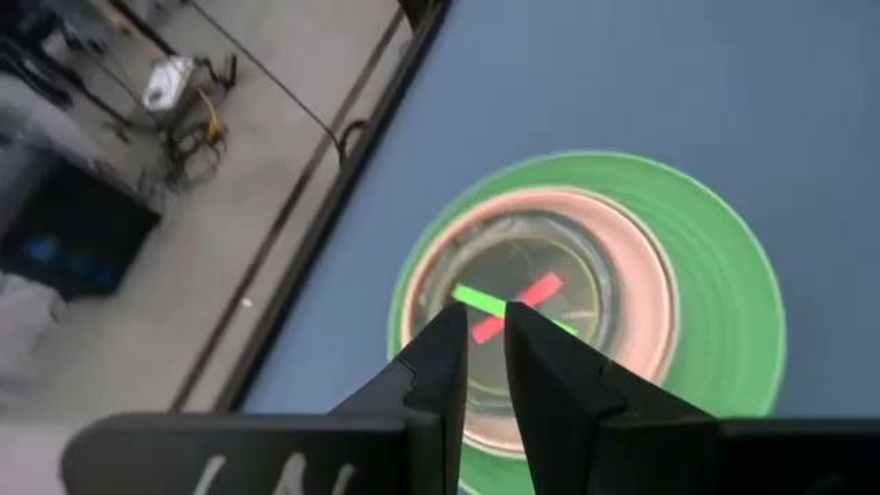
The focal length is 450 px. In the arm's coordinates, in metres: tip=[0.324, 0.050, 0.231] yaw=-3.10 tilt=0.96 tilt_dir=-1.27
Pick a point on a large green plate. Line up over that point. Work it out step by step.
Large green plate: pixel (725, 371)
Where the gripper would land: (585, 458)
Gap right in the picture ~ 0.090 m
Gap up in the picture ~ 0.035 m
Picture right, in the arm's axes = (cos(yaw), sin(yaw)) = (cos(-3.10), sin(-3.10)) = (-0.999, -0.042)
Picture up, in the arm's axes = (-sin(yaw), cos(yaw)) = (0.042, -0.999)
Move = gap right * picture right + gap up * picture up = 0.090 * (-0.999, -0.042) + 0.035 * (0.042, -0.999) = (-0.088, -0.039) m
New position = tip + move = (0.324, 0.050) + (-0.088, -0.039) = (0.236, 0.011) m
Distance to move = sqrt((-0.088)**2 + (-0.039)**2) = 0.096 m
Lined up before moving (within 0.02 m)? 0.096 >= 0.02, so no
